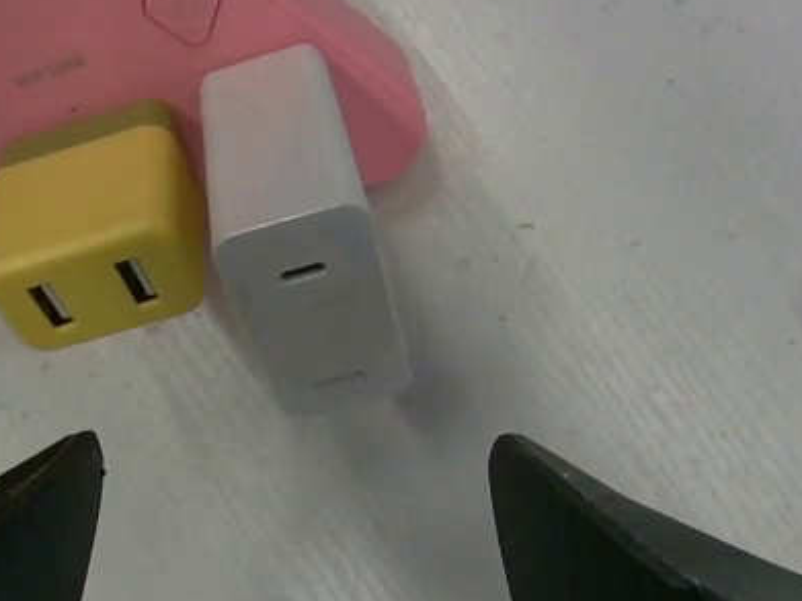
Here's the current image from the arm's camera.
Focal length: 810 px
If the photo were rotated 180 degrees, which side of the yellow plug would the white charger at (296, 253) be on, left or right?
left
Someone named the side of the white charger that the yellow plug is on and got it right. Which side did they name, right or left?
left
